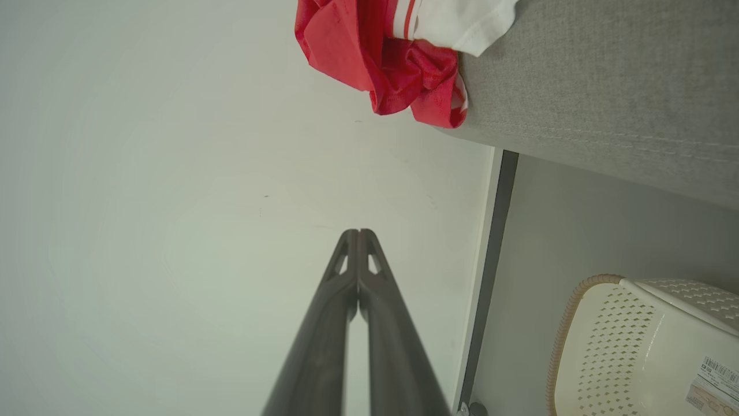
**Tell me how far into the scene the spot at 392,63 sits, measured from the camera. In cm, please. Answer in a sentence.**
The camera is separated from the spot at 392,63 by 24.3 cm.

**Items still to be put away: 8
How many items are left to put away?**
There are 8 items left to put away.

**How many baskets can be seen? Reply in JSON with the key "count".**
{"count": 1}

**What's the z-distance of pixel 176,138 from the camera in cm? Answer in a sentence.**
From where the picture was taken, pixel 176,138 is about 54.8 cm away.

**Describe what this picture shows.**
A gripper points towards a pale wall, with red and white cloth lying on a grey fabric surface and a cream basket with holes on the floor nearby.

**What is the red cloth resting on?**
A grey fabric surface

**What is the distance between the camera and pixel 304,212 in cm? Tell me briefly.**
The camera's distance to pixel 304,212 comes out to 65.2 cm.

